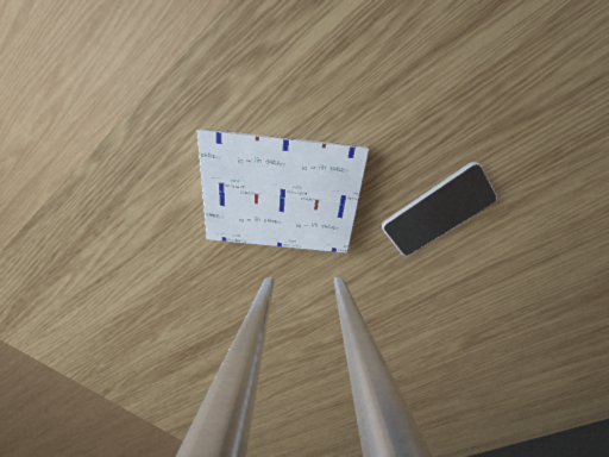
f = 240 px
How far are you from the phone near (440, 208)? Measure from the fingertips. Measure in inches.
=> 10.9 inches
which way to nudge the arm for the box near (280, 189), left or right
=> Left
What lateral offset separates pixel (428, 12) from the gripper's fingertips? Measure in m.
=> 0.131 metres right
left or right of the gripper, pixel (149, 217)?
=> Left
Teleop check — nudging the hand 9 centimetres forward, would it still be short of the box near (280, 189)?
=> Yep
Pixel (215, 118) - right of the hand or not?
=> Nope
